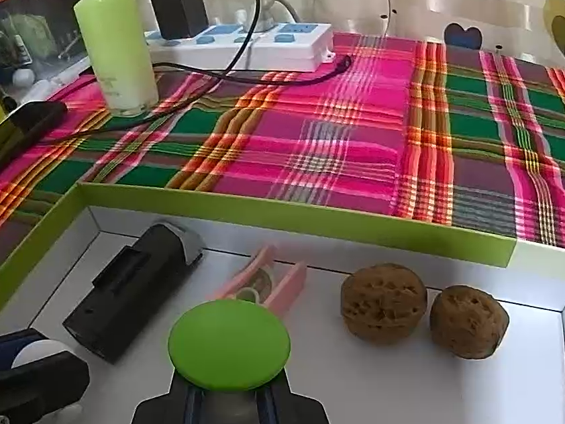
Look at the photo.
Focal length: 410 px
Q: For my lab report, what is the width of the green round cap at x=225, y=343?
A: 3.3 cm
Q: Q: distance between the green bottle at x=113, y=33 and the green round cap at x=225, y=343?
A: 27.1 cm
